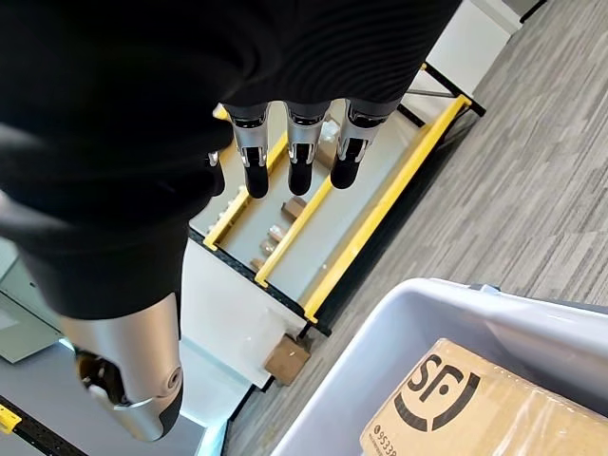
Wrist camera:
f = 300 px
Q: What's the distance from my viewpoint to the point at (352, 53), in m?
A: 0.071m
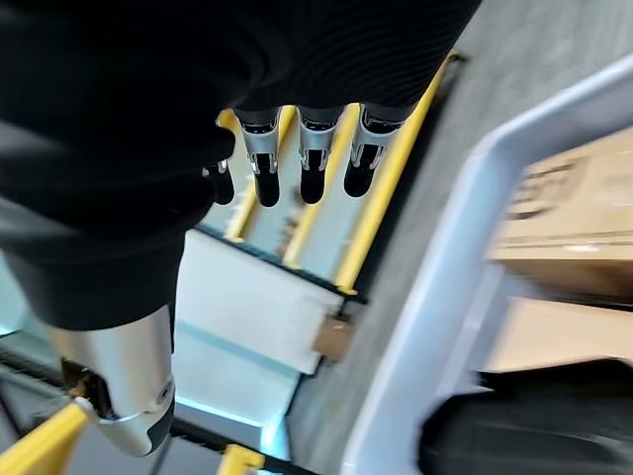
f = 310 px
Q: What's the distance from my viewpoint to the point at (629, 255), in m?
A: 0.158m
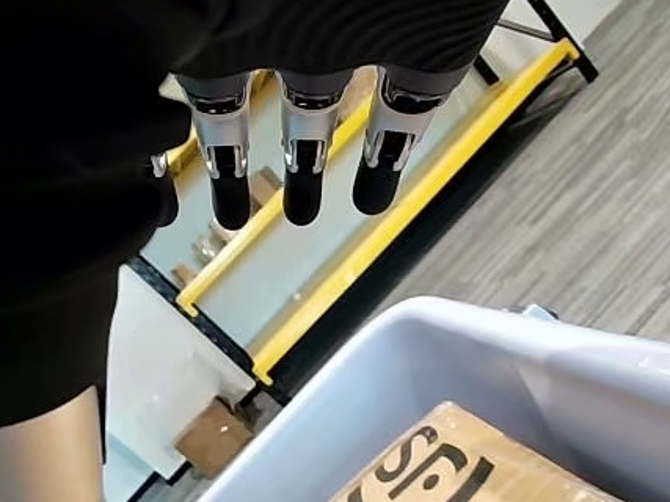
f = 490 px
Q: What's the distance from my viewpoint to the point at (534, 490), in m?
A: 0.150m
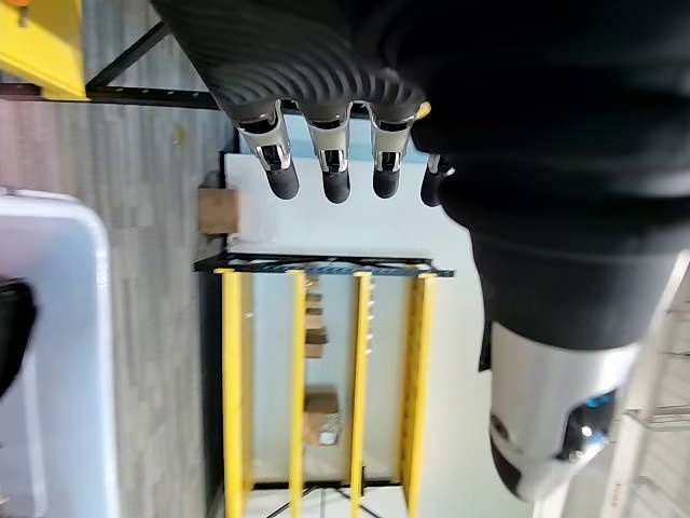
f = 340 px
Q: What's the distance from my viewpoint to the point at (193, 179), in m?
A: 1.234m
